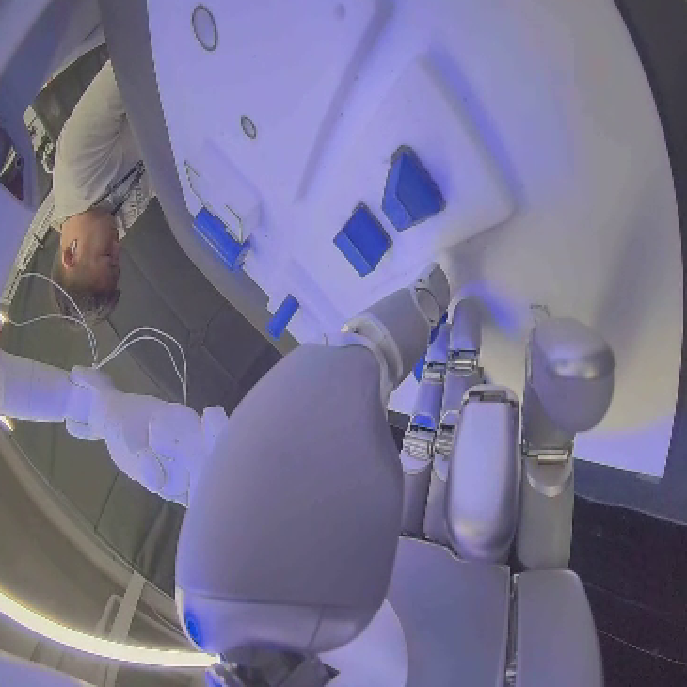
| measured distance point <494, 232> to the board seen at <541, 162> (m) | 0.033 |
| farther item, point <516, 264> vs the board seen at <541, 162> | point <516, 264> |
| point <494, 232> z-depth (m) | 0.089 |
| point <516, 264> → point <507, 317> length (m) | 0.027 |
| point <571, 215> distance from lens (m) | 0.061 |
